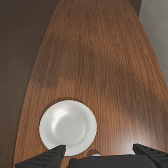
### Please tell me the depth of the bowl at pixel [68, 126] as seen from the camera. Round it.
0.44 m

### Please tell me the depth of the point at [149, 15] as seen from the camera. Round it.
1.04 m

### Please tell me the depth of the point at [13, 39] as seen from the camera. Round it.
1.97 m

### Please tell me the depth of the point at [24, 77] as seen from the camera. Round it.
1.50 m

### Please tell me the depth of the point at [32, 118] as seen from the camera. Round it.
0.47 m

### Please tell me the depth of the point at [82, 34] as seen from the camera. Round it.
0.71 m

